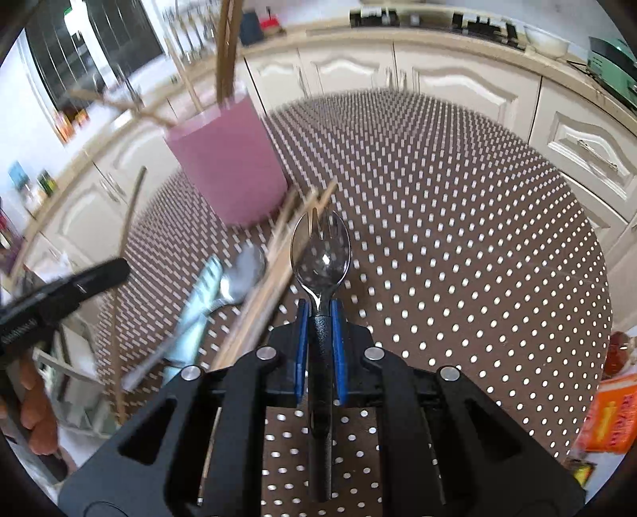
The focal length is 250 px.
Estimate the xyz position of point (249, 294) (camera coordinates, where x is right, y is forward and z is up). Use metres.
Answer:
(-0.052, 0.177, -0.036)

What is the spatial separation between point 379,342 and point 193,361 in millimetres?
145

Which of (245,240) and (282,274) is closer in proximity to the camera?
(282,274)

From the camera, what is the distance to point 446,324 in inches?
5.59

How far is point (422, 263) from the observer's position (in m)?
0.172

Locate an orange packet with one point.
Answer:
[613, 414]

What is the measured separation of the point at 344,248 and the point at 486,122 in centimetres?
30.4

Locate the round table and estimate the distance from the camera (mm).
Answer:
(477, 239), 170 mm

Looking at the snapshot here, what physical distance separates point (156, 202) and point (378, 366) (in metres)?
0.397

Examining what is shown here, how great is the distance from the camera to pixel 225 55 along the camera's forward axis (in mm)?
125

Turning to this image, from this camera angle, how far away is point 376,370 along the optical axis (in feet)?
0.236

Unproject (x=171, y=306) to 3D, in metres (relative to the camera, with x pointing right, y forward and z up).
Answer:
(-0.143, 0.203, -0.059)

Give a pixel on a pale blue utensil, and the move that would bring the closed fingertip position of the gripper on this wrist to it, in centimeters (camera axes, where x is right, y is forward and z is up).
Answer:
(198,294), offset (-10.7, 6.6, -0.6)

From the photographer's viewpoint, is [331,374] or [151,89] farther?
[151,89]

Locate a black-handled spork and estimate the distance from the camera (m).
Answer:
(320, 255), 0.144 m

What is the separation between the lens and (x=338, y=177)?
0.245 meters

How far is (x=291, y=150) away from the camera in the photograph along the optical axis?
29.8cm

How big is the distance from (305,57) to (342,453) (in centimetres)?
103.3

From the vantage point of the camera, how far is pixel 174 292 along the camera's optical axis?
0.212 metres

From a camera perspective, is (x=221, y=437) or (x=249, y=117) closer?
(x=221, y=437)

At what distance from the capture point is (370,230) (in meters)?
0.200
